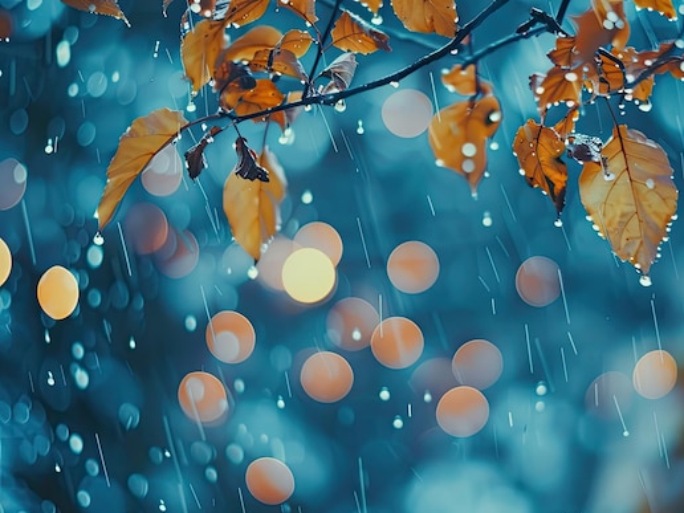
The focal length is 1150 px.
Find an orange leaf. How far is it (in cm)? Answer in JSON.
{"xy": [631, 196], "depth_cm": 53.8}
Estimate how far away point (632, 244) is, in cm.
54.0
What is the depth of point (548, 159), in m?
0.543
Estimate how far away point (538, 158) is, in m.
0.544
